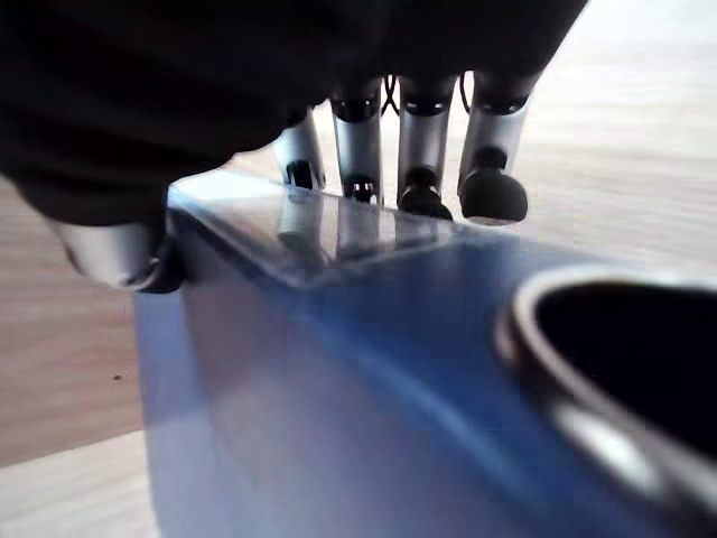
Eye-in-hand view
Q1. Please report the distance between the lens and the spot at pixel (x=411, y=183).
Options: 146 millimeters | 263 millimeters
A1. 146 millimeters

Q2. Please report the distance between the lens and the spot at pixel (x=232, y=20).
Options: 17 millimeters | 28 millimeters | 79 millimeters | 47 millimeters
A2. 47 millimeters

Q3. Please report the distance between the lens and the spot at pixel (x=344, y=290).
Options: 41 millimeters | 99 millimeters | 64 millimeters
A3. 64 millimeters

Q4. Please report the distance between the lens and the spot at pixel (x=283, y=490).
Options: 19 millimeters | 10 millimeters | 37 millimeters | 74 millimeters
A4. 74 millimeters

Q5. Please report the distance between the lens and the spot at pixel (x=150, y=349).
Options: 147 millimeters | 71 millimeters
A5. 147 millimeters

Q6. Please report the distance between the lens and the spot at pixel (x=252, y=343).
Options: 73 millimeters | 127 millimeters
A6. 73 millimeters

